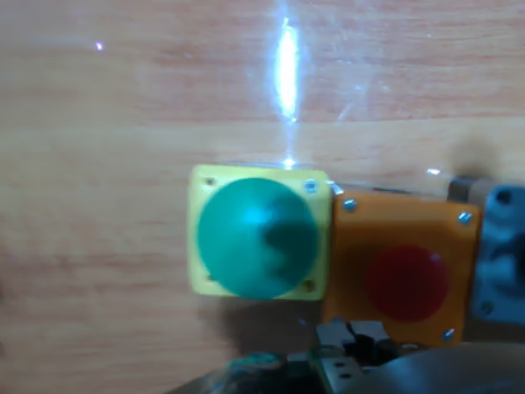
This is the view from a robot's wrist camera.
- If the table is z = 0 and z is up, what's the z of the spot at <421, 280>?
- About 8.6 cm
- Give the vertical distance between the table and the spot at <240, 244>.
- About 8.9 cm
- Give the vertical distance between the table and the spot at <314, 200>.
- About 6.7 cm
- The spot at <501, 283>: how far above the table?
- About 7.1 cm
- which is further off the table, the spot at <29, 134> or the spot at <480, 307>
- The spot at <480, 307>
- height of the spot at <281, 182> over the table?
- About 7.1 cm
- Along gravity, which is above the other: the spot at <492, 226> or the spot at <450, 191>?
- The spot at <492, 226>
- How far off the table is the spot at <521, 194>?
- About 7.0 cm
